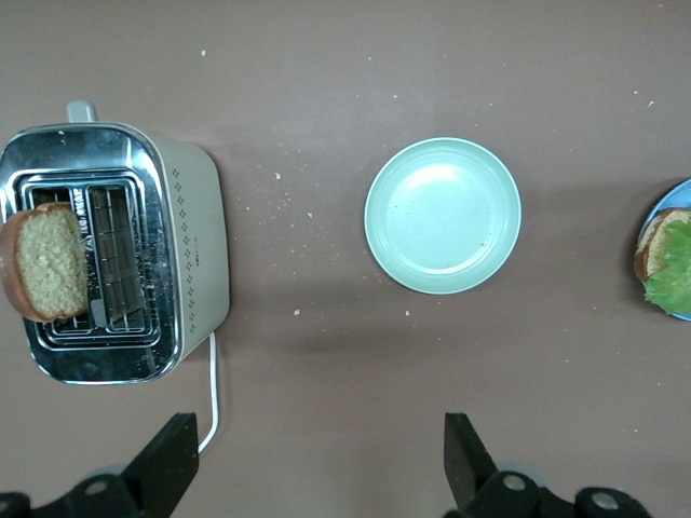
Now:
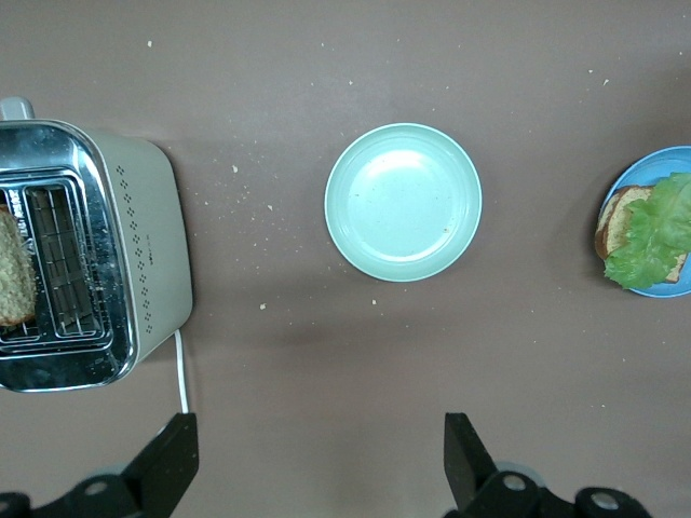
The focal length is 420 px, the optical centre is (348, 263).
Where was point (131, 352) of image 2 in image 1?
[175, 350]
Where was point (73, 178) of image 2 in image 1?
[133, 179]
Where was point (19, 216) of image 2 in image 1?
[81, 213]
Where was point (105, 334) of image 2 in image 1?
[152, 331]
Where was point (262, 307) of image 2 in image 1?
[296, 312]
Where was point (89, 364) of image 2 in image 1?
[135, 360]
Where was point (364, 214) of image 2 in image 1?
[402, 225]
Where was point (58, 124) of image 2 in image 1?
[122, 127]
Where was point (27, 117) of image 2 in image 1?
[91, 119]
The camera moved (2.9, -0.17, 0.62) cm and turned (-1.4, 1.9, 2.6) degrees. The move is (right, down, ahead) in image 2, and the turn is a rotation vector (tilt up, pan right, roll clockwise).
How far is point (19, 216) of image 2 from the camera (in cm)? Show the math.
Match in image 1: (81, 213)
Lens distortion: small
With the camera's turn undone = (81, 213) rotated by (1.4, -1.9, -2.6) degrees = (58, 214)
Disparity in x = 58 - 19 = 39 px
Pixels from centre = 58 - 348 = -290 px
Depth = (focal length × move right - pixels from centre × move ahead) / disparity = (420 × 2.9 - (-290) × 0.62) / 39 = (1218 - (-179.8)) / 39 = 1397.8 / 39 = 35.8 cm
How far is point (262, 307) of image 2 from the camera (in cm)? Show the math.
Match in image 1: (296, 312)
Lens distortion: small
With the camera's turn undone = (296, 312) rotated by (1.4, -1.9, -2.6) degrees = (284, 304)
Disparity in x = 284 - 262 = 22 px
Pixels from centre = 284 - 348 = -64 px
Depth = (focal length × move right - pixels from centre × move ahead) / disparity = (420 × 2.9 - (-64) × 0.62) / 22 = (1218 - (-39.68)) / 22 = 1257.68 / 22 = 57.2 cm
